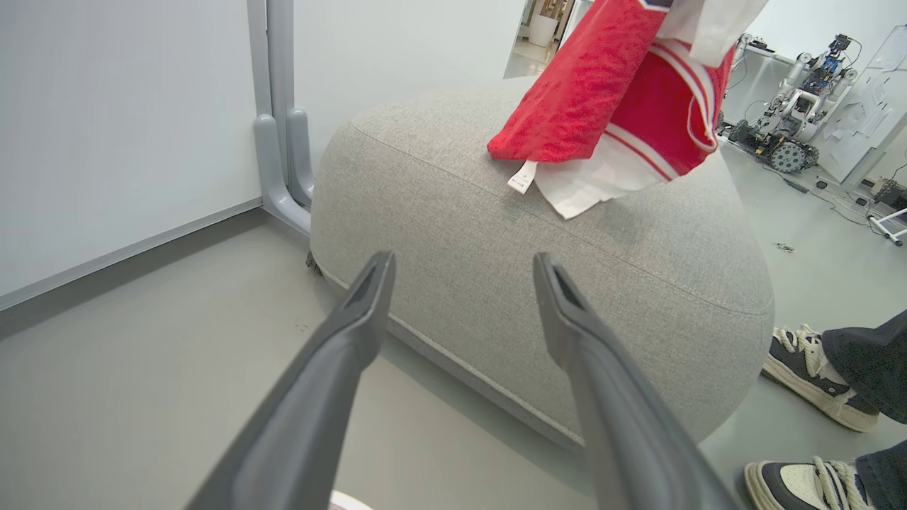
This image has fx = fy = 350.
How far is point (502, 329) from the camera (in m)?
0.374
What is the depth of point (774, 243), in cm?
143.9
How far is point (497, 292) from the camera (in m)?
0.359
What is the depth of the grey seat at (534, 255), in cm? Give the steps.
Actual size ≈ 52.0 cm
Opposite edges: (319, 165), (766, 352)
Size in pixels = √((766 − 319)² + (352 − 165)²) = 485 px
Depth = focal length × actual size ÷ size in pixels = 350 × 52.0 ÷ 485 = 37.5 cm
